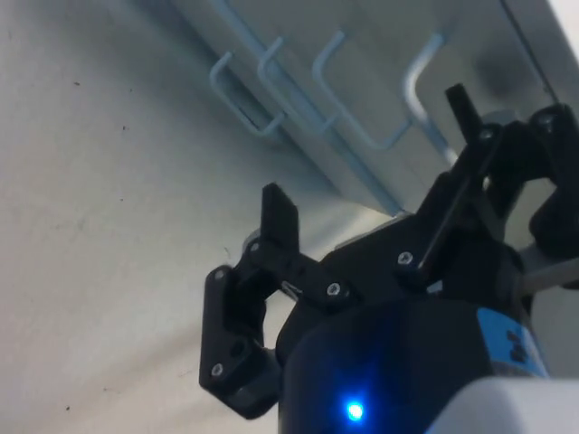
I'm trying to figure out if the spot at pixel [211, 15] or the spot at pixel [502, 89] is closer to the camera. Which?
The spot at pixel [502, 89].
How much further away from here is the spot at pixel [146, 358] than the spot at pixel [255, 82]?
Approx. 0.072 m.
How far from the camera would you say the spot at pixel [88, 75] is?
Approx. 0.427 m.
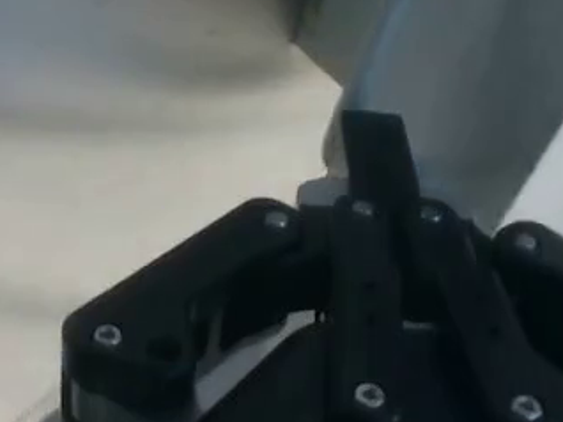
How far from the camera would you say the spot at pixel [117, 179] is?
Approx. 0.556 m.
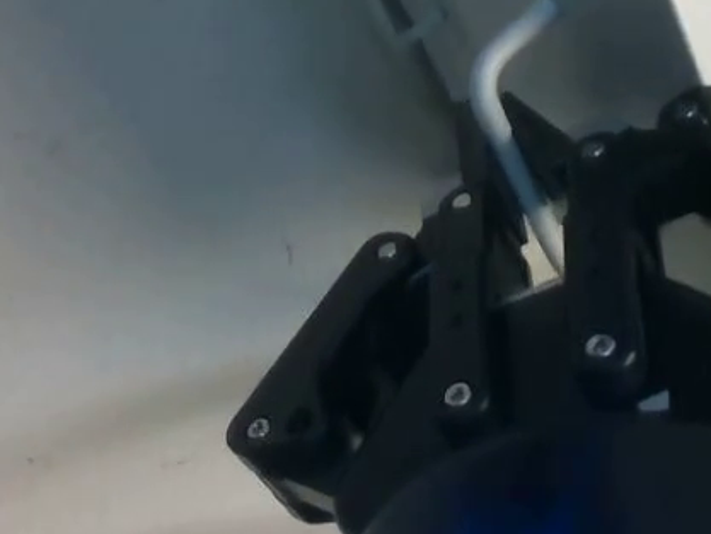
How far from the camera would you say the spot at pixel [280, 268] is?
Approx. 0.541 m.
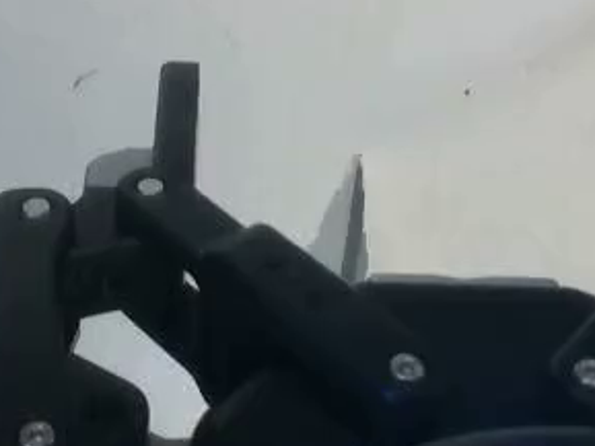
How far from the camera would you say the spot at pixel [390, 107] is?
Approx. 0.654 m.
